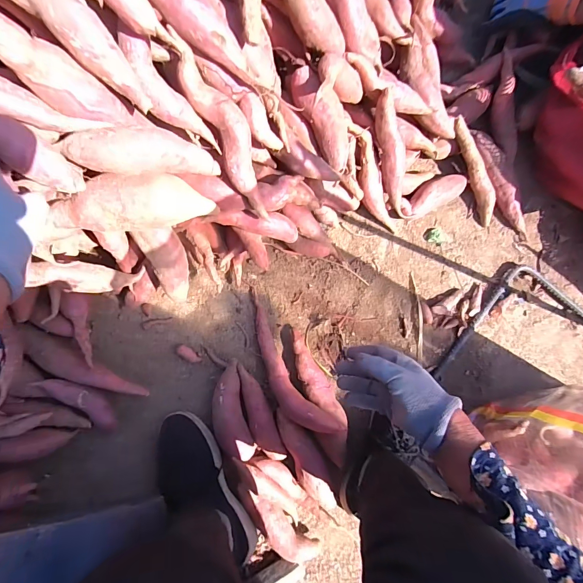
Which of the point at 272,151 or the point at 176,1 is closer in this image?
the point at 176,1

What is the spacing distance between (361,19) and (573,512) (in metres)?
0.625

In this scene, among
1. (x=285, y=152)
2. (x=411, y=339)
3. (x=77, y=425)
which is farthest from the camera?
(x=411, y=339)

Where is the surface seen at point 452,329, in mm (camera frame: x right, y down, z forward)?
(288, 68, 644)

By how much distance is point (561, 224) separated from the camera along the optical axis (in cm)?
71.2

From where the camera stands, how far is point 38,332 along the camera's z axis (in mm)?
516

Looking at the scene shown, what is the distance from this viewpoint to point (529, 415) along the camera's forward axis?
1.521 feet

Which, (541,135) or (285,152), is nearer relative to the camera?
(285,152)

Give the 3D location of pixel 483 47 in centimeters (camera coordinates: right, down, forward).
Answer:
(36.7, -46.7, 68.9)

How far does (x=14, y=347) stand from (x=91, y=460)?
0.228 metres

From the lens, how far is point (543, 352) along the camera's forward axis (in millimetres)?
677

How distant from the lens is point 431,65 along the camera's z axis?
0.595 meters

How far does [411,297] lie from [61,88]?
0.570 meters

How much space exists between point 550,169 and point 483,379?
409 mm

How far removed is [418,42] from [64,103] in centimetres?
51.4

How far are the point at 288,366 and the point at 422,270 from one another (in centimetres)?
29.8

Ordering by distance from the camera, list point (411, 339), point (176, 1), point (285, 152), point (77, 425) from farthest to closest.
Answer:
point (411, 339) → point (77, 425) → point (285, 152) → point (176, 1)

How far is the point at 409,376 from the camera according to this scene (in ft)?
1.255

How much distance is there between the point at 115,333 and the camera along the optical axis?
57.6 centimetres

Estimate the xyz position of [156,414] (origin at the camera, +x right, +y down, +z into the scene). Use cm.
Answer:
(-22.0, 20.1, 58.4)

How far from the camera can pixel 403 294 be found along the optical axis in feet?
2.125

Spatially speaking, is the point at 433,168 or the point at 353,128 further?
the point at 433,168

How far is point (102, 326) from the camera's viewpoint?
1.883ft
